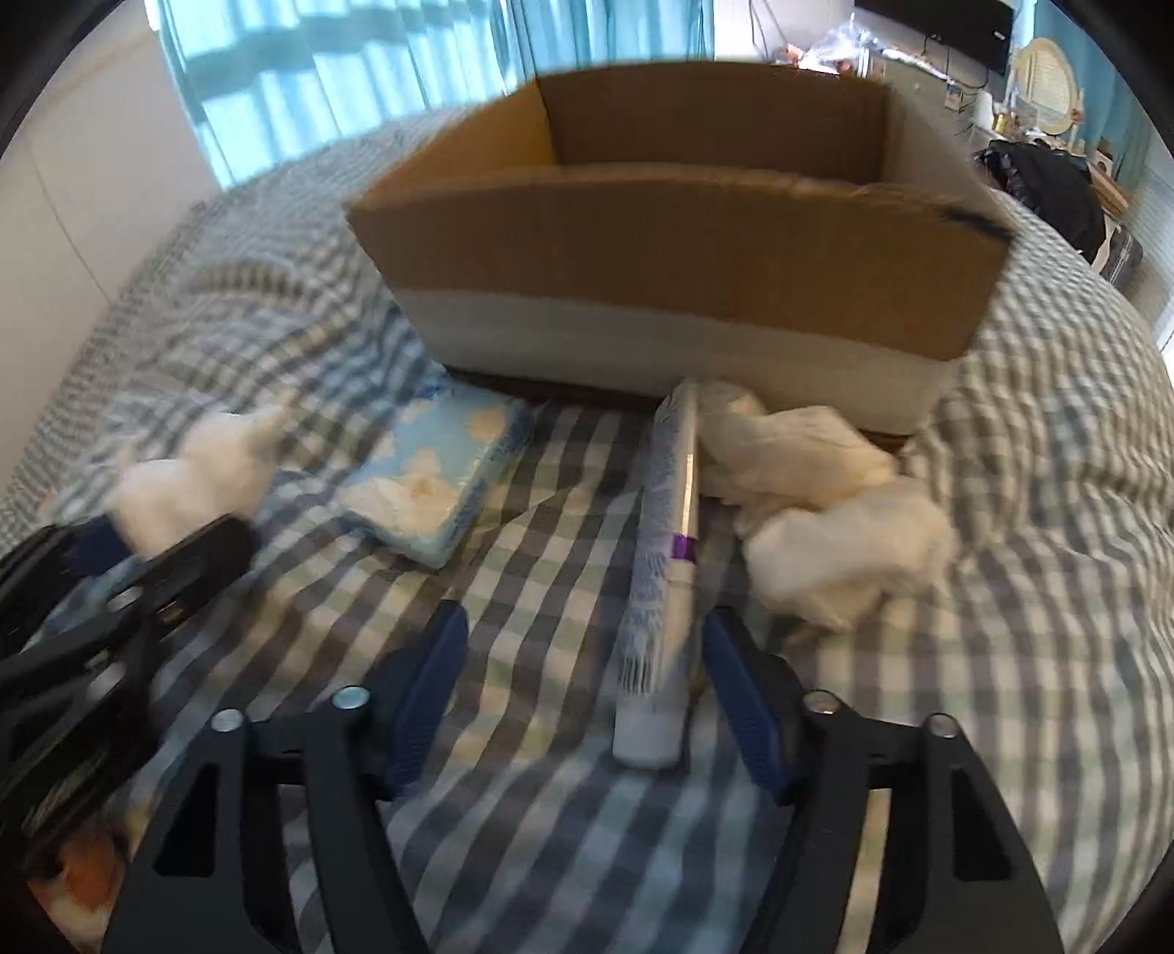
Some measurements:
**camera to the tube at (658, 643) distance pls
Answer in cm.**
The distance from the camera to the tube at (658, 643) is 11.6 centimetres.

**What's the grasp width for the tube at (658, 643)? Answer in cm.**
The estimated width of the tube at (658, 643) is 1.8 centimetres.

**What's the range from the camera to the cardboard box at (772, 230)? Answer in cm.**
Seen from the camera, the cardboard box at (772, 230) lies at a depth of 8.9 centimetres.

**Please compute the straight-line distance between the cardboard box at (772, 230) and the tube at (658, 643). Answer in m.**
Straight-line distance, the cardboard box at (772, 230) to the tube at (658, 643): 0.110 metres.

